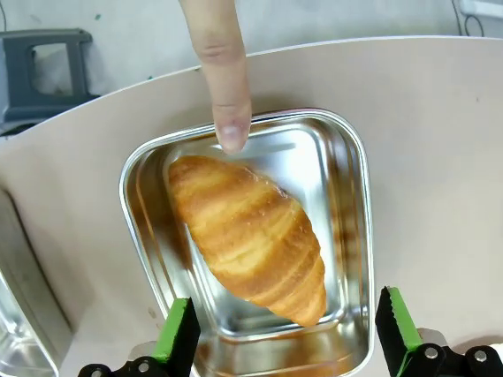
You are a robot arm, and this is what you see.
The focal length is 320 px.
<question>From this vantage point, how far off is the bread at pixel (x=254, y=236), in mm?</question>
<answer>~177 millimeters</answer>
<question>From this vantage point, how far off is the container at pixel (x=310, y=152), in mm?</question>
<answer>~201 millimeters</answer>
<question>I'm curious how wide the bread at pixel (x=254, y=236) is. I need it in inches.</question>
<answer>~2.6 inches</answer>
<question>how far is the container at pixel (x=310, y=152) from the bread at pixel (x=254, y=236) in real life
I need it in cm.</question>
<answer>~6.8 centimeters</answer>
